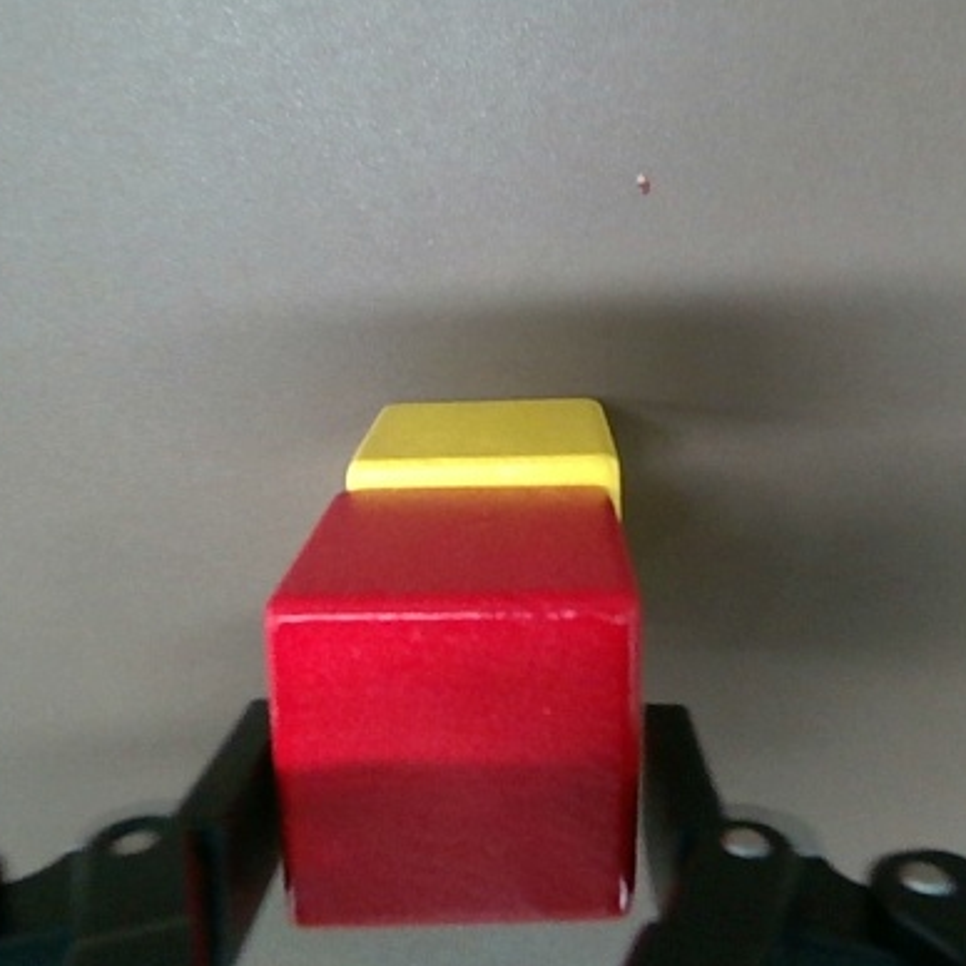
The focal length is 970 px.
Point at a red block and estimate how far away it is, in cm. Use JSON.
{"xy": [451, 631], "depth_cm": 12.6}
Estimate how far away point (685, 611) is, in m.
0.22
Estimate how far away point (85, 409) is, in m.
0.21
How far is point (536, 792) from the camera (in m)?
0.13
